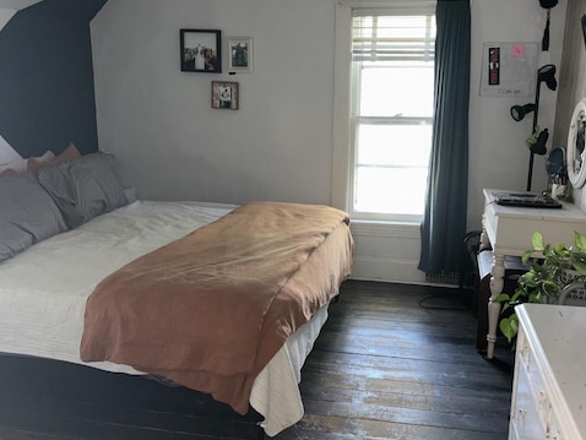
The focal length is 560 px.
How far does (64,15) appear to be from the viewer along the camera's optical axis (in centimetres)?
415

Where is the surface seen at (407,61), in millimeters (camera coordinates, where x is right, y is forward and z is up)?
(832, 4012, 1145)

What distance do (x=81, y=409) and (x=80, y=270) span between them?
0.64 meters

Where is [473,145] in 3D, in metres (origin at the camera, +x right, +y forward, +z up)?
(1.31, 3.96, 0.54)

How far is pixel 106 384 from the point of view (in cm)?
247

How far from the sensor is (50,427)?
97.1 inches

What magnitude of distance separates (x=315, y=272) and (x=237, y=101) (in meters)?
2.09

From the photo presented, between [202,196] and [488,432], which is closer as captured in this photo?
[488,432]

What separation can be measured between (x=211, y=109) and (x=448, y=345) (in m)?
2.53

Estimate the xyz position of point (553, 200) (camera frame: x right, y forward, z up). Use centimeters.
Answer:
(144, 300, 11)

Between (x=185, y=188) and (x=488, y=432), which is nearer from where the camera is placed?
(x=488, y=432)

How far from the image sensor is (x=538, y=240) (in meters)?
2.25

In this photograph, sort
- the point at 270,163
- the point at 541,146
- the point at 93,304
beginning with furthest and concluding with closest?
the point at 270,163
the point at 541,146
the point at 93,304

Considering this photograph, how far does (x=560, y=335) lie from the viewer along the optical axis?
1336mm

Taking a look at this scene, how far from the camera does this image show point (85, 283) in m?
2.42

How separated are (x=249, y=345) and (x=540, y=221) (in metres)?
1.56

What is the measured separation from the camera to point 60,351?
7.73ft

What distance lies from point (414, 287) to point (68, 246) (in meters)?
2.47

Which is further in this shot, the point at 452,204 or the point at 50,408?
the point at 452,204

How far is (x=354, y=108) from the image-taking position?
4214 millimetres

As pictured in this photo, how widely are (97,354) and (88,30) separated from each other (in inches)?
123

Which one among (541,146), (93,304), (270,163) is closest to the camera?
(93,304)

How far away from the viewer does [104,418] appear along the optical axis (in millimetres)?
2522
